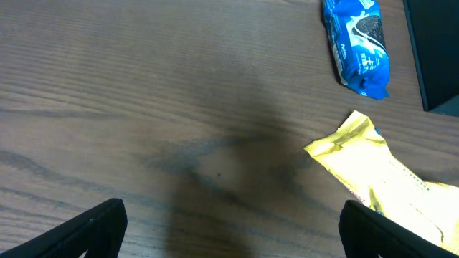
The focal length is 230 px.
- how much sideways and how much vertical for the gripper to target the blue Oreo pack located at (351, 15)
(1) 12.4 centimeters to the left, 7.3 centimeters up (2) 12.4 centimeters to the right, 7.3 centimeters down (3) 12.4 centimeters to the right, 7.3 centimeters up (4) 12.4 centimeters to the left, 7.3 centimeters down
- (3)
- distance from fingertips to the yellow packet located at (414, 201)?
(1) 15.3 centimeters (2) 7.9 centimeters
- (1)
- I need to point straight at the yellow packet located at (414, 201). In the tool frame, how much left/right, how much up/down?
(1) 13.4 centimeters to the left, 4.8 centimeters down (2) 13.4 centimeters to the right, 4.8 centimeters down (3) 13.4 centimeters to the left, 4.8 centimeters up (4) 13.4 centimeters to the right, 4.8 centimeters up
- (2)
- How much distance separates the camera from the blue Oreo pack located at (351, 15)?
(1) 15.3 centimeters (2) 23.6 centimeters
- (2)
